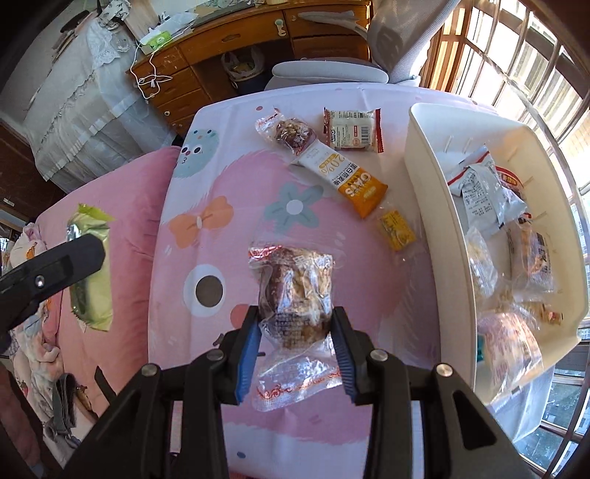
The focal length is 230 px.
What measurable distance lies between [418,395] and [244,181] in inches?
12.34

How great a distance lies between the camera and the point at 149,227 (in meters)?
0.518

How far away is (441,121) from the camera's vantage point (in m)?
0.206

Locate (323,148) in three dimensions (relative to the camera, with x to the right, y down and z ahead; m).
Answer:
(0.037, -0.140, 0.274)

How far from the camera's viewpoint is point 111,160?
1089 mm

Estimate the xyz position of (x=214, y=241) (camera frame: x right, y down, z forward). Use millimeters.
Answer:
(-110, -16, 290)

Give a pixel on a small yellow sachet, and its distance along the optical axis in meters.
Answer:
[394, 228], 0.230 meters

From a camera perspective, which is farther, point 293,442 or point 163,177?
point 163,177

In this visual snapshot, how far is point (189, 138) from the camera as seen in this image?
0.363 m

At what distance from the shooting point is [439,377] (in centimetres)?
6.0

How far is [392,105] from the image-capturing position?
30.0 cm

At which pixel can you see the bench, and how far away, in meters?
[192,324], 0.267 meters

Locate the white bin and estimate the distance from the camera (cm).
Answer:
[423, 192], 21.7 cm

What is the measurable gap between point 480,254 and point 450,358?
4.53 inches

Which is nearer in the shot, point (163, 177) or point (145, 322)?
point (145, 322)

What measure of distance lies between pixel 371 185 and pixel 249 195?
6.34 inches

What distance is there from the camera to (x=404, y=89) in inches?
12.12

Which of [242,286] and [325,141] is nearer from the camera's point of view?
[242,286]

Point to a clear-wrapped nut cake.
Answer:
[295,295]

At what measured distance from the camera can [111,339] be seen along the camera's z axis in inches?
16.64

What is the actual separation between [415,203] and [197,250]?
296 millimetres

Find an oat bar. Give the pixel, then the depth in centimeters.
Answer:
(346, 181), 25.7 centimeters
